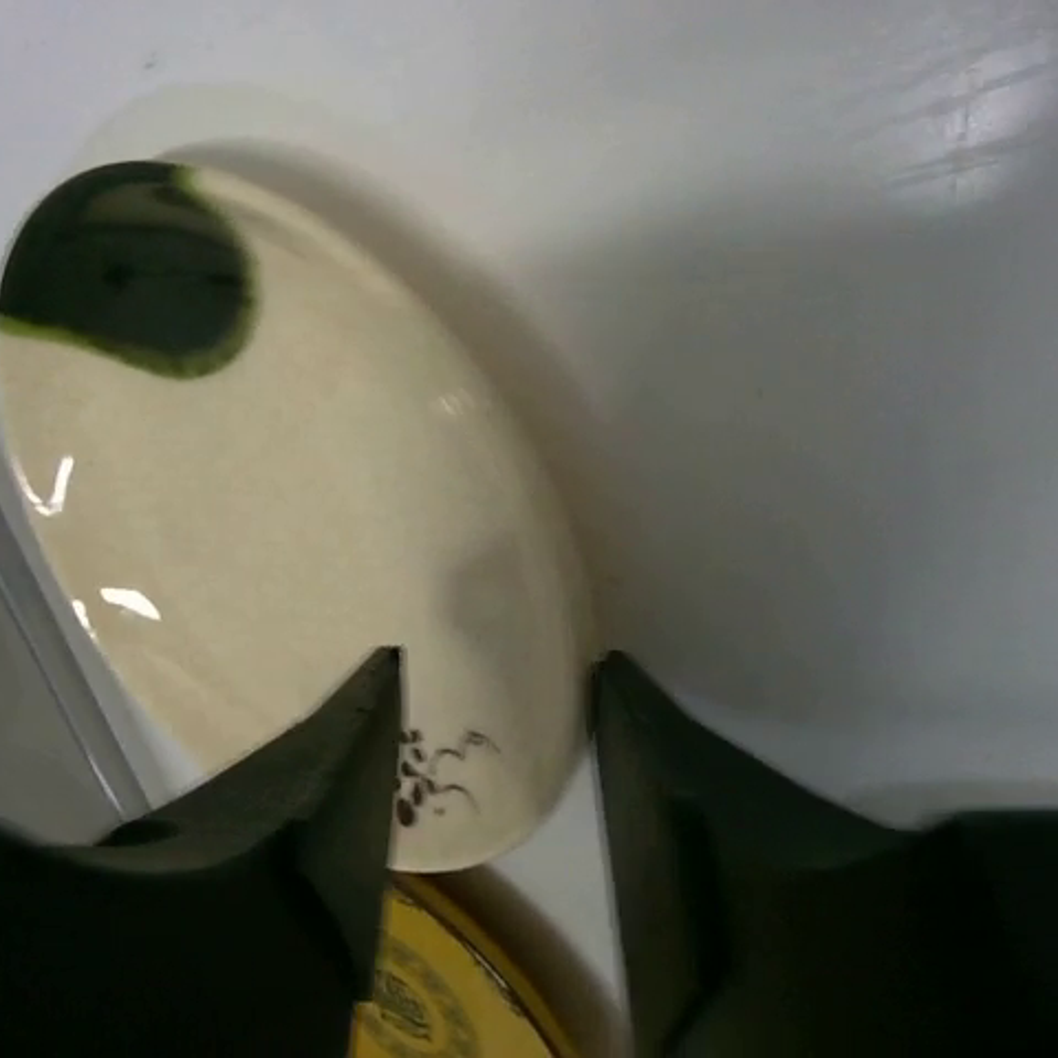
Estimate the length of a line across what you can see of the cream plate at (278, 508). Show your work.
Actual size ≈ 14.2 cm
Opposite edges: (85, 173), (502, 851)
Size in pixels = √((502 − 85)² + (851 − 173)²) = 796 px
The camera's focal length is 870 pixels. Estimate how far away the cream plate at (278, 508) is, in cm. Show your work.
Depth = focal length × actual size / size in pixels = 870 × 14.2 / 796 = 15.5 cm
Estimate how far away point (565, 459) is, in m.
0.142
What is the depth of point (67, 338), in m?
0.169
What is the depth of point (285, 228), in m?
0.132
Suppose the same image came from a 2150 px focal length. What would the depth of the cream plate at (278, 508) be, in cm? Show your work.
Depth = focal length × actual size / size in pixels = 2150 × 14.2 / 796 = 38.4 cm
